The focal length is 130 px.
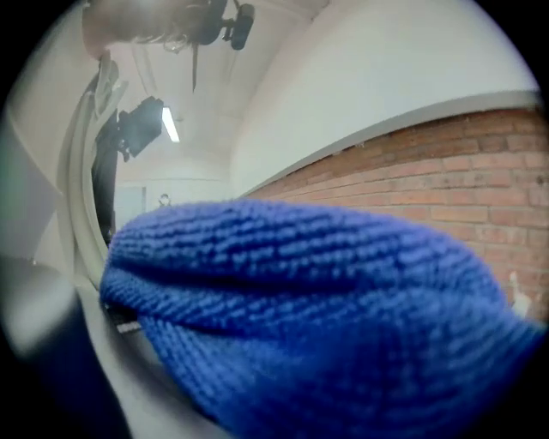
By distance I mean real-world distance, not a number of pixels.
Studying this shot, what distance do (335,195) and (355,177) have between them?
16.0 centimetres

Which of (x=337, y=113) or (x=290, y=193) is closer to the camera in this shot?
(x=337, y=113)

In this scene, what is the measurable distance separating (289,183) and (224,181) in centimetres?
319.9

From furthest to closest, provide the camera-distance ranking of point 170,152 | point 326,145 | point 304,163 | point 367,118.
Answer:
1. point 170,152
2. point 304,163
3. point 326,145
4. point 367,118

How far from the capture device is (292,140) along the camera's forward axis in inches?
33.54

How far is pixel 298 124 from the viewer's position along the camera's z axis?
774mm

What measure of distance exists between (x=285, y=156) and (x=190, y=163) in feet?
12.054

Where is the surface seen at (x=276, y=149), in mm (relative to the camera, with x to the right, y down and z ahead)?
(12, -623, 1079)

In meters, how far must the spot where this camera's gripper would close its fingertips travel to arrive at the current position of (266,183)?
1.451

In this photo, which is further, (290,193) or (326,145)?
(290,193)

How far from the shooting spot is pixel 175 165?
10.131ft

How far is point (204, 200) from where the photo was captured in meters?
3.487

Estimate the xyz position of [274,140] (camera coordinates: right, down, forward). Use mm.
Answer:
(-12, -745, 1111)

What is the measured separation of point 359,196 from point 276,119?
3.390 feet

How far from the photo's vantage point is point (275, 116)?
1.060 meters

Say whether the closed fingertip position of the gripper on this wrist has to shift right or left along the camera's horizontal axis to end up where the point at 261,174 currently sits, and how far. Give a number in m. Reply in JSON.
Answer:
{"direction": "left", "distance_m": 0.154}

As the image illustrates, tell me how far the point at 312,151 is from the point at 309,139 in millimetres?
95

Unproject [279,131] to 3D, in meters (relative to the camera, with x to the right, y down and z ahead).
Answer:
(0.035, -0.777, 1.022)

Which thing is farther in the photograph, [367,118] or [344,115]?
[344,115]

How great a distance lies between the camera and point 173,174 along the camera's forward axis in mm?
3085

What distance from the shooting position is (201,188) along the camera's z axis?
3.451 metres

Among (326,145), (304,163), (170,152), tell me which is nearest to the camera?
(326,145)

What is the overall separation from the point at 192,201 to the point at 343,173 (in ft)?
12.453

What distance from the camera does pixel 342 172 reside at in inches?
26.51

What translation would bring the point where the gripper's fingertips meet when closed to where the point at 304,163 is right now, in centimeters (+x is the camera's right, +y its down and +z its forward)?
(20.8, -44.3, 74.6)

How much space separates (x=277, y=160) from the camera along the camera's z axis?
107.4cm
